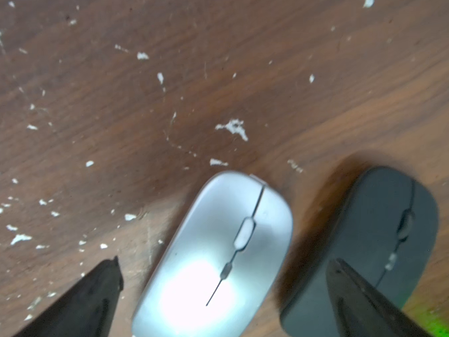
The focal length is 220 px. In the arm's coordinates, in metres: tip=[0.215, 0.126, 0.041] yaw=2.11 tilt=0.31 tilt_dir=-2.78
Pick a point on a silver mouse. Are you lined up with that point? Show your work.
Silver mouse: pixel (210, 297)
Spot straight below the gripper: (216, 246)
Error right in the picture ≈ -0.003 m
Error up in the picture ≈ -0.028 m
Picture right, in the arm's axes = (cos(yaw), sin(yaw)) = (cos(2.11), sin(2.11)) = (-0.513, 0.858)
Picture up, in the arm's axes = (-sin(yaw), cos(yaw)) = (-0.858, -0.513)
Move = error right × picture right + error up × picture up = -0.003 × (-0.513, 0.858) + (-0.028) × (-0.858, -0.513) = (0.026, 0.012) m
Goal = tip + move = (0.215, 0.126) + (0.026, 0.012) = (0.241, 0.138) m
Distance to move = √(0.026² + 0.012²) = 0.029 m
Lined up (within 0.02 m)? 0.029 ≥ 0.02, so no
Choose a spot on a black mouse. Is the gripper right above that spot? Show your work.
Black mouse: pixel (383, 223)
Spot straight below the gripper: (216, 246)
Error right in the picture ≈ 0.090 m
Error up in the picture ≈ 0.010 m
Picture right, in the arm's axes = (cos(yaw), sin(yaw)) = (cos(2.11), sin(2.11)) = (-0.513, 0.858)
Picture up, in the arm's axes = (-sin(yaw), cos(yaw)) = (-0.858, -0.513)
Move = error right × picture right + error up × picture up = 0.090 × (-0.513, 0.858) + 0.010 × (-0.858, -0.513) = (-0.055, 0.072) m
Goal = tip + move = (0.215, 0.126) + (-0.055, 0.072) = (0.160, 0.198) m
Distance to move = √((-0.055)² + 0.072²) = 0.091 m
Lined up (within 0.02 m)? 0.091 ≥ 0.02, so no
